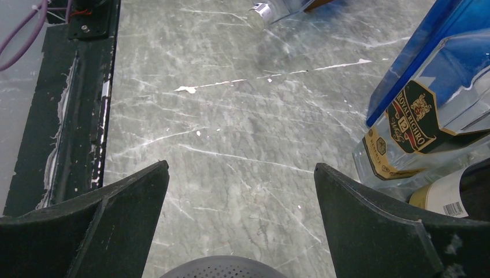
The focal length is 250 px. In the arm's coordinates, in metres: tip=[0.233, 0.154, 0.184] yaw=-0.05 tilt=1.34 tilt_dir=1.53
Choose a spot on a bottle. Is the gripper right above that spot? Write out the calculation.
Bottle: pixel (431, 127)
Going straight down, the gripper lands at: (247, 219)
Gap right in the image ≈ 0.146 m
Gap up in the image ≈ 0.044 m
Image right, in the arm's axes = (cos(yaw), sin(yaw)) = (cos(-0.05), sin(-0.05)) = (0.999, -0.050)
Image up, in the arm's axes = (-sin(yaw), cos(yaw)) = (0.050, 0.999)
Move = gap right × image right + gap up × image up = 0.146 × (0.999, -0.050) + 0.044 × (0.050, 0.999) = (0.148, 0.037) m
New position = tip + move = (0.233, 0.154) + (0.148, 0.037) = (0.381, 0.191) m
Length of the move = √(0.148² + 0.037²) = 0.153 m
Lined up (within 0.02 m)? 0.153 ≥ 0.02, so no
